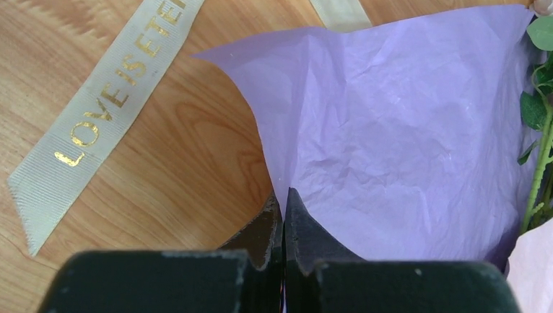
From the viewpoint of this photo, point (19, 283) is 135mm away.
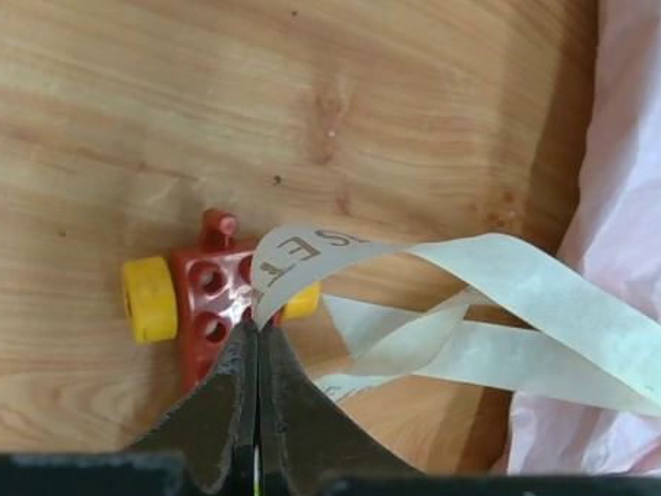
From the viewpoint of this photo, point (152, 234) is 209mm away.
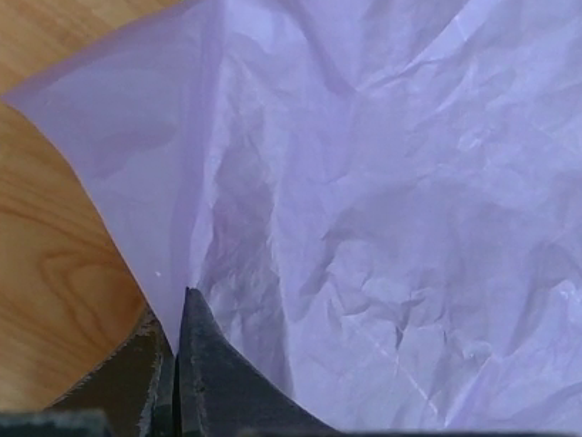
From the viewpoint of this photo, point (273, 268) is 172mm away.
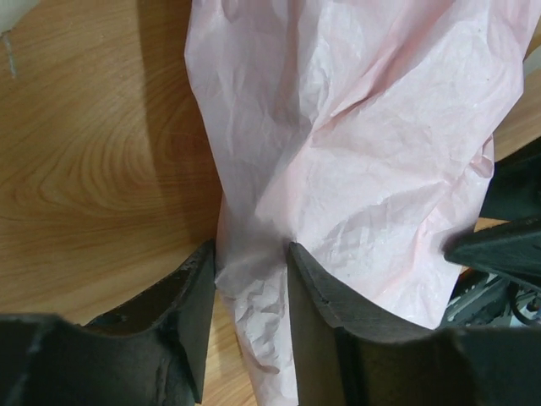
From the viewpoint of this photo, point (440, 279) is 184mm away.
